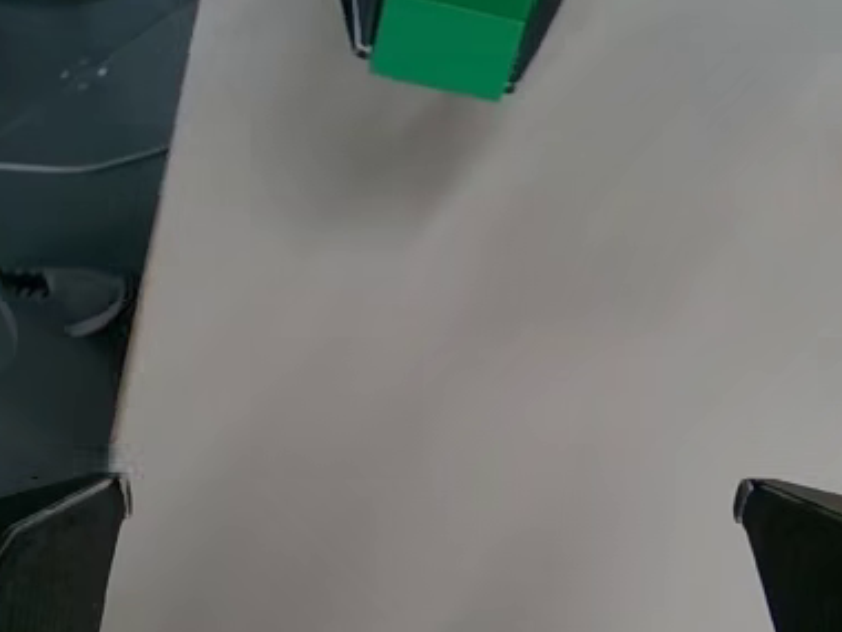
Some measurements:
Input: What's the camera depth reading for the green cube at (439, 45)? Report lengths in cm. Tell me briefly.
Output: The green cube at (439, 45) sits about 18.5cm away.
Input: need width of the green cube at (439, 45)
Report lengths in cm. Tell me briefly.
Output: 1.8cm
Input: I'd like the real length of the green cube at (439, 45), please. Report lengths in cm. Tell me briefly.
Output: It measures roughly 2.9cm.
